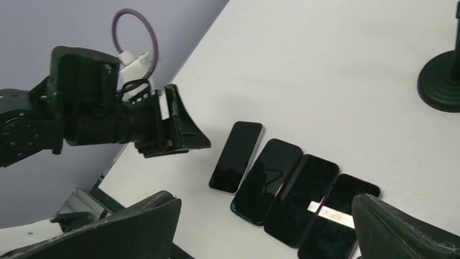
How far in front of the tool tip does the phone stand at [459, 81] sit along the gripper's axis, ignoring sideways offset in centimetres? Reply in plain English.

The phone stand at [459, 81]: 30.4 centimetres.

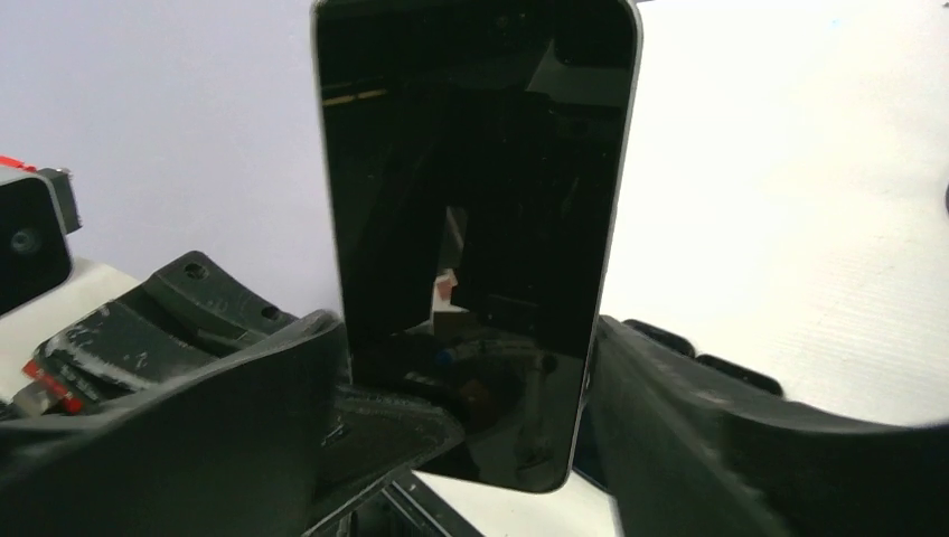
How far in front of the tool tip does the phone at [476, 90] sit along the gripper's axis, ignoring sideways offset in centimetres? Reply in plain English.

The phone at [476, 90]: 1.7 centimetres.

